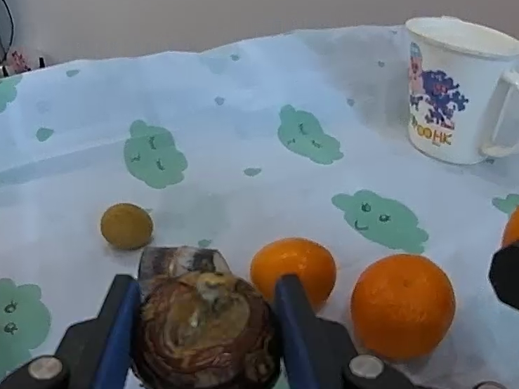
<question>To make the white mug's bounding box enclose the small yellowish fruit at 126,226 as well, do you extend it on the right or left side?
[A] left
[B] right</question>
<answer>A</answer>
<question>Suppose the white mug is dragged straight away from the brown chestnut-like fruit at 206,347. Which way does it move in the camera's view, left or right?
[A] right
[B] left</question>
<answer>A</answer>
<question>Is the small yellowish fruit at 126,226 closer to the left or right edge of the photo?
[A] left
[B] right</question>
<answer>A</answer>
